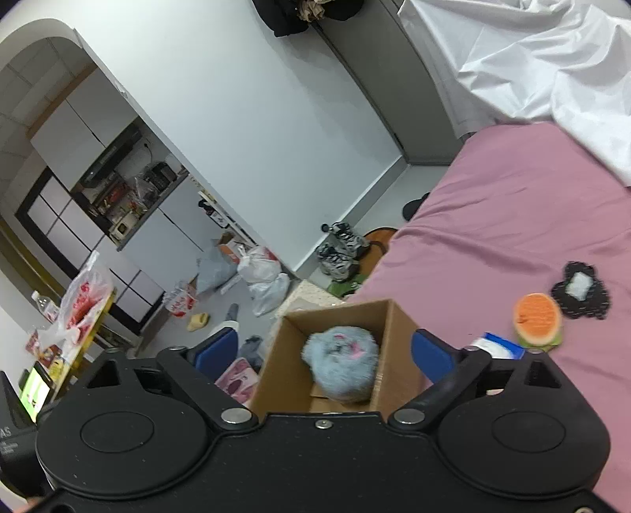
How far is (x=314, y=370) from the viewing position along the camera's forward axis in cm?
28.8

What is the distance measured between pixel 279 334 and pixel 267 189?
986 mm

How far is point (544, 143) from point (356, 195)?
1113 millimetres

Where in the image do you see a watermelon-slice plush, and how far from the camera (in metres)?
(538,320), 0.207 metres

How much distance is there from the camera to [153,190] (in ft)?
6.52

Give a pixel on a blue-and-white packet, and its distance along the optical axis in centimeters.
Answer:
(499,345), 21.0 centimeters

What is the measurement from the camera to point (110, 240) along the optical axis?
212.3 cm

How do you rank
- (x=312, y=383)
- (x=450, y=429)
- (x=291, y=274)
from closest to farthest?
(x=450, y=429) < (x=312, y=383) < (x=291, y=274)

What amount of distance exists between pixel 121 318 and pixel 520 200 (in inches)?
120.46

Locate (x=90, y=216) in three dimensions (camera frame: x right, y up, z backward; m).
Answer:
(-2.083, 0.390, -2.001)

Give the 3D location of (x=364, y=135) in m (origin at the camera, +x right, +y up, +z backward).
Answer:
(0.206, 0.627, -1.378)

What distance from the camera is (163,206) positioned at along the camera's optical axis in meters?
1.96

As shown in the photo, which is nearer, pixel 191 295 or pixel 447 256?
pixel 447 256

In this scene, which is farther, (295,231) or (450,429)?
(295,231)

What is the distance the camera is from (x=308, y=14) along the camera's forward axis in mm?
859

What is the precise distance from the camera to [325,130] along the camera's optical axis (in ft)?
4.17

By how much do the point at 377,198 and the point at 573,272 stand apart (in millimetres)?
1313

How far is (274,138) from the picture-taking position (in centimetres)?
117.1

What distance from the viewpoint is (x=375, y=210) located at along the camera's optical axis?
1.43 m
